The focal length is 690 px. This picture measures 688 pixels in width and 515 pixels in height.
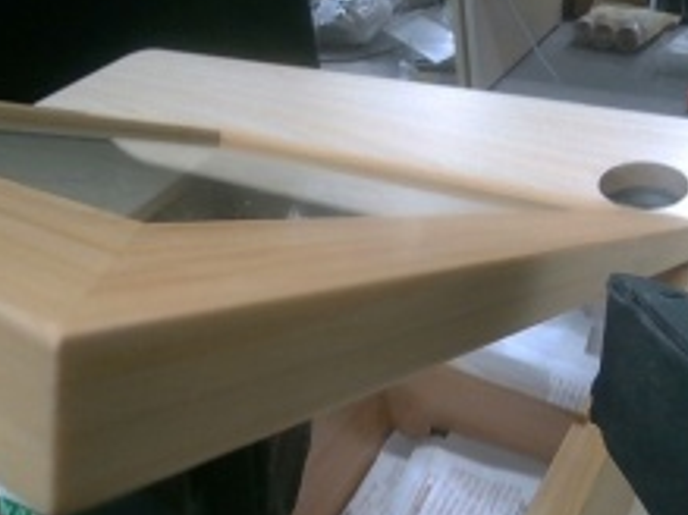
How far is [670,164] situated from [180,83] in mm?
423

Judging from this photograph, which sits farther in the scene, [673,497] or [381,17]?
[381,17]

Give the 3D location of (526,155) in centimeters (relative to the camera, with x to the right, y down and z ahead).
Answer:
(11.7, -6.5, 43.2)

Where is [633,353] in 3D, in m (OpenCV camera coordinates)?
(0.038, 0.012, 0.086)

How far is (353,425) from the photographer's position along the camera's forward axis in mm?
217

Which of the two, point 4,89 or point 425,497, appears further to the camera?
point 4,89

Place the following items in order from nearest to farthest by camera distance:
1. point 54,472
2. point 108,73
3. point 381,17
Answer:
point 54,472, point 108,73, point 381,17

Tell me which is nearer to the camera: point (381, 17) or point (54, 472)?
point (54, 472)

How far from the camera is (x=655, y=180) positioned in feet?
1.264

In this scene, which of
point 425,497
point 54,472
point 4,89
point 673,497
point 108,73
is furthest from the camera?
point 4,89

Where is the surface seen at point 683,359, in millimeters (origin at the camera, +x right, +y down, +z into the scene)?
(39, 12, 75)

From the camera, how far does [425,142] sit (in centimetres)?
46.7

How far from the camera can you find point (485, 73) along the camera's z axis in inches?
71.00

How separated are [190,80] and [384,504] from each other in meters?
0.501

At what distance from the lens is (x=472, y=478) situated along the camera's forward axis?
206 millimetres

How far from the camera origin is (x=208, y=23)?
1.310 metres

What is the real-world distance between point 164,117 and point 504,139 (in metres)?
0.282

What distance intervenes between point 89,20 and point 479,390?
1.111 meters

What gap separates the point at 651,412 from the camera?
0.265 ft

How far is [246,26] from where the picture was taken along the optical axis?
54.34 inches

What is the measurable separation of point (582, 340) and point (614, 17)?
1.952m

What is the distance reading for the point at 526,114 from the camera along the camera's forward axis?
1.551 ft

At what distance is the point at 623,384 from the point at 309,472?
133 mm
